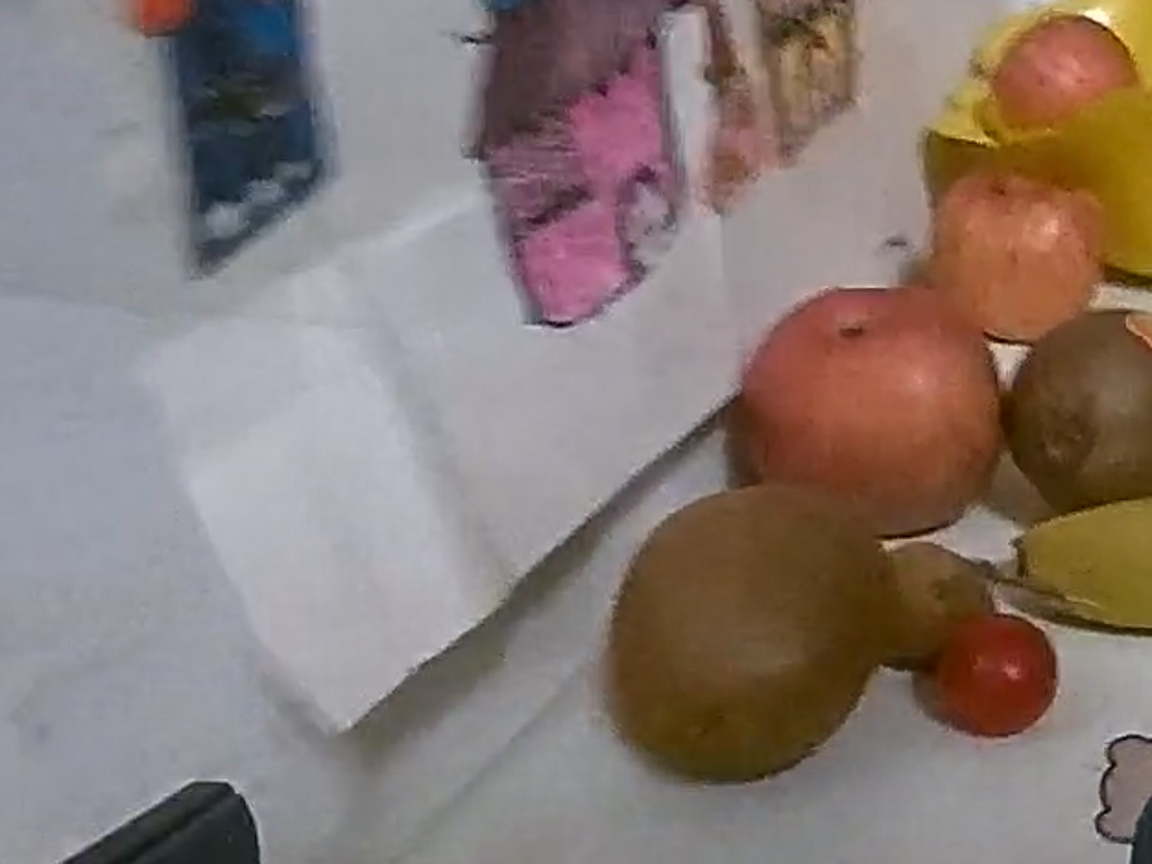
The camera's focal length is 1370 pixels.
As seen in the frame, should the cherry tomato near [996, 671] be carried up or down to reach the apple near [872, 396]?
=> up
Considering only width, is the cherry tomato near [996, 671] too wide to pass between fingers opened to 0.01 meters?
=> yep
